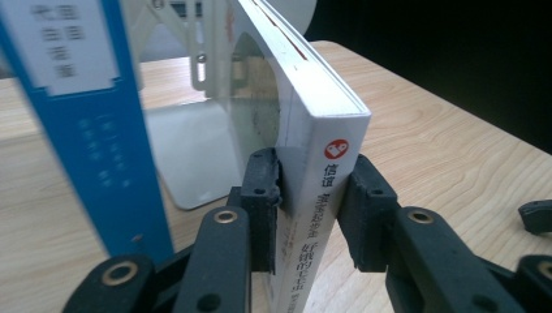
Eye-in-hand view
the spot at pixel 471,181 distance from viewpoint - 26.1cm
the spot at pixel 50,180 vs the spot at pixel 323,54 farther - The spot at pixel 323,54
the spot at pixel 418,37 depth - 110.2cm
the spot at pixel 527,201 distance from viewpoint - 25.0cm
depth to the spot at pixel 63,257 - 16.3cm
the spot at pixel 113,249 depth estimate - 12.2cm
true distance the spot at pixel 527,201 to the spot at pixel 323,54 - 33.0cm
